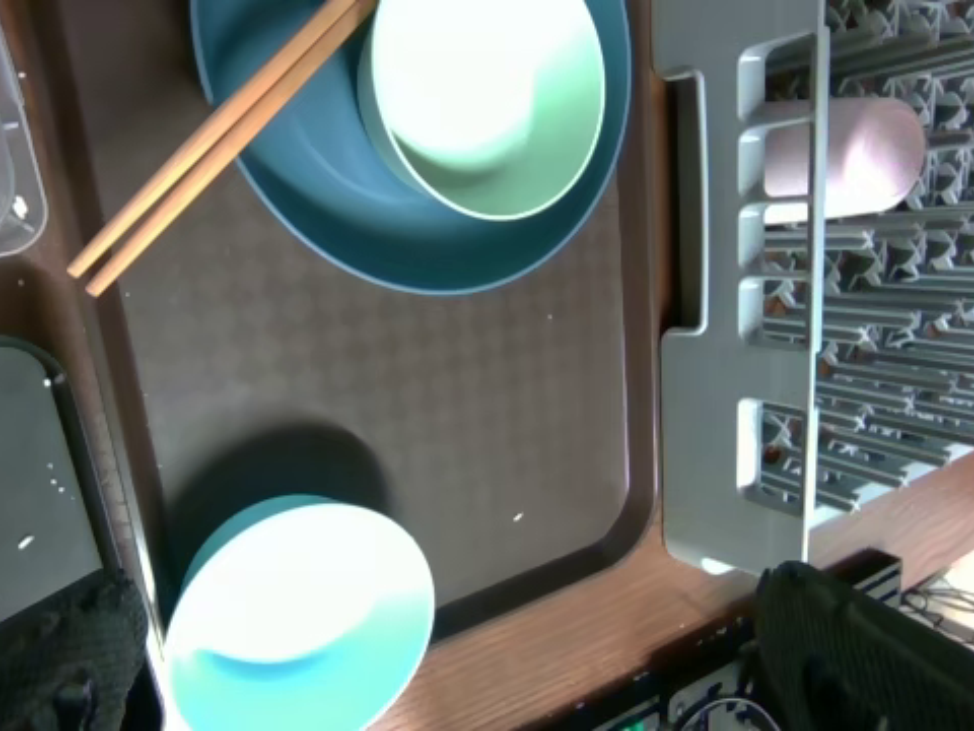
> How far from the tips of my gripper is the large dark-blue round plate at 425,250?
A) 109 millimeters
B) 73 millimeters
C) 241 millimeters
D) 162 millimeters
C
